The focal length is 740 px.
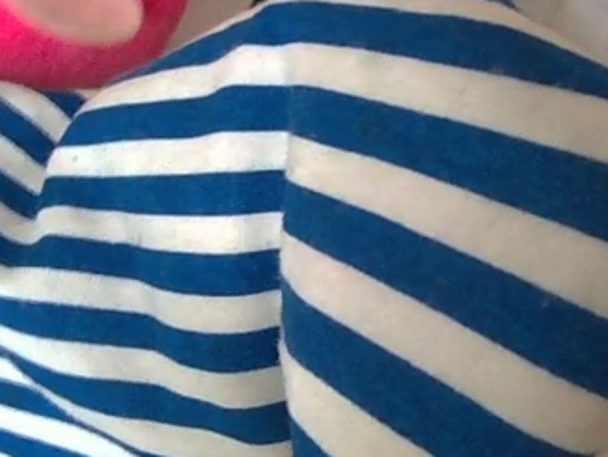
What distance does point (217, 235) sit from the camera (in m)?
0.093

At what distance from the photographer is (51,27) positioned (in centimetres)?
16.8

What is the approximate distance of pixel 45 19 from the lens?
16.6 cm

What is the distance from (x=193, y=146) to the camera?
0.311 feet

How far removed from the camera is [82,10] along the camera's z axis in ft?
0.556
